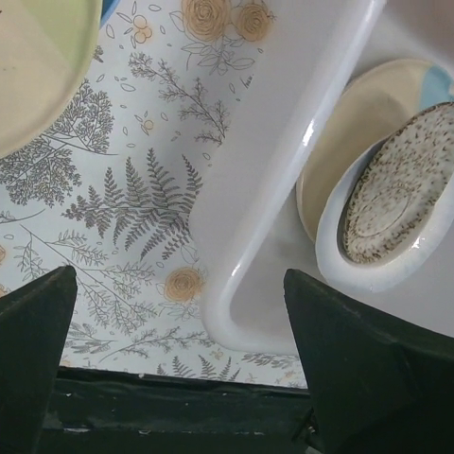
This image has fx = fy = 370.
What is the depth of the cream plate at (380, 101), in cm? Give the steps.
Physical size: about 17.8 cm
Opposite edges: (297, 195), (432, 64)
Size in pixels = sqrt((432 - 297)^2 + (195 - 64)^2) = 188 px
Distance from the camera = focal length * physical size / size in pixels = 370 * 17.8 / 188 = 35.0 cm
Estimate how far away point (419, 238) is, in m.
0.403
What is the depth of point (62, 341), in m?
0.135
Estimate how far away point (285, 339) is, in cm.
26.7
